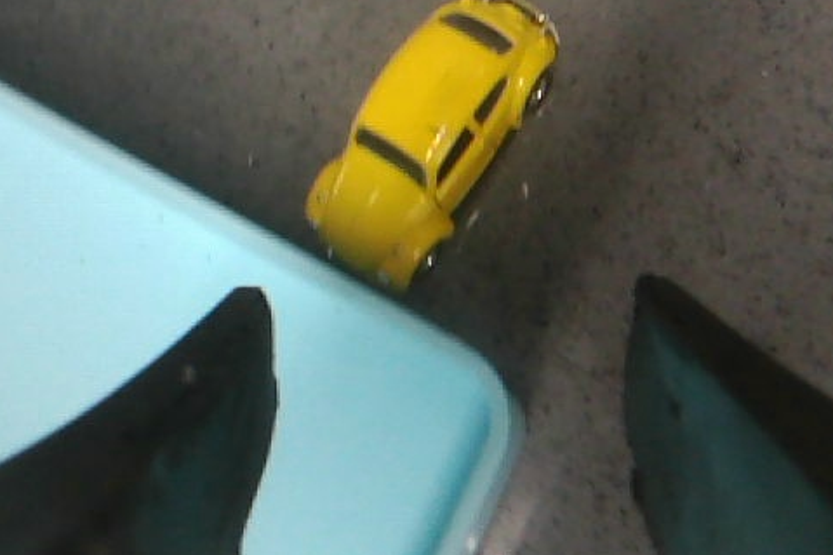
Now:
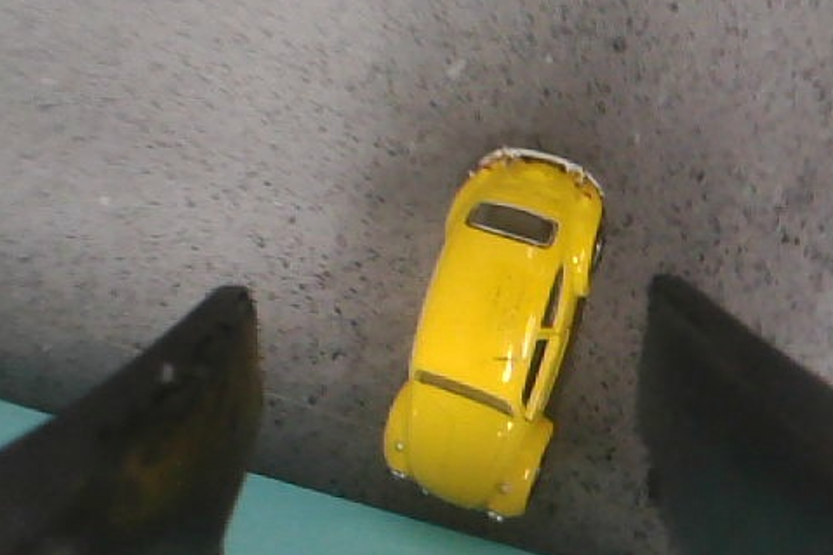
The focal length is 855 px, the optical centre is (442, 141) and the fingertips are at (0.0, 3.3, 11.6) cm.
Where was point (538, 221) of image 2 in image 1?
[497, 38]
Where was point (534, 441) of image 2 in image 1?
[435, 226]
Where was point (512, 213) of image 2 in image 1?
[478, 26]
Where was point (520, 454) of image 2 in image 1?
[418, 230]
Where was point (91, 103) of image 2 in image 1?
out of view
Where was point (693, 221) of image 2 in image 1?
[625, 93]
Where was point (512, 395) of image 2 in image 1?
[430, 167]
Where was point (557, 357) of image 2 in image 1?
[477, 162]
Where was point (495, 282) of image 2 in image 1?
[447, 64]
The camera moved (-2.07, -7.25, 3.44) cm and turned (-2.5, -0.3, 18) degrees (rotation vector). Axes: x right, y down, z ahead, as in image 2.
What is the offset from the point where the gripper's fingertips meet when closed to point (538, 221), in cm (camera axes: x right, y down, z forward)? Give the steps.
Same point in image 1: (497, 38)
Lens distortion: small
With the camera's turn undone = (497, 38) rotated by (2.5, 0.3, -18) degrees = (461, -12)
Parallax in y = -12 − 221 = -233 px
Pixels from centre = -12 − 141 = -153 px
Depth = (focal length × move down − pixels from centre × move ahead) ÷ parallax = (855 × (-7.25) − (-153) × 3.44) ÷ (-233) = (-6198.75 − (-526.32)) ÷ (-233) = -5672.43 ÷ (-233) = 24.3 cm
Right of the camera = (x − centre x) × depth ÷ focal length = (538 − 442) × 24.3 ÷ 855 = 2.7 cm
Down from the camera = (y − centre y) × depth ÷ focal length = (221 − 141) × 24.3 ÷ 855 = 2.3 cm
From the fingertips = (right, down, depth) − fingertips = (2.7, 2.3, 24.3) − (0.0, 3.3, 11.6) = (2.7, -1.0, 12.7) cm
Between the fingers? no
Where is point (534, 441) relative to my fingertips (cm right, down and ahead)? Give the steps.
Same point in image 1: (435, 226)
Lens distortion: small
With the camera's turn undone = (435, 226) rotated by (2.5, 0.3, -18) degrees = (460, 186)
Parallax in y = 186 − 441 = -255 px
Pixels from centre = 186 − 141 = 45 px
Depth = (focal length × move down − pixels from centre × move ahead) ÷ parallax = (855 × (-7.25) − 45 × 3.44) ÷ (-255) = (-6198.75 − 154.8) ÷ (-255) = -6353.55 ÷ (-255) = 24.9 cm
Right of the camera = (x − centre x) × depth ÷ focal length = (534 − 442) × 24.9 ÷ 855 = 2.7 cm
Down from the camera = (y − centre y) × depth ÷ focal length = (441 − 141) × 24.9 ÷ 855 = 8.7 cm
From the fingertips = (right, down, depth) − fingertips = (2.7, 8.7, 24.9) − (0.0, 3.3, 11.6) = (2.7, 5.4, 13.3) cm
Between the fingers? no
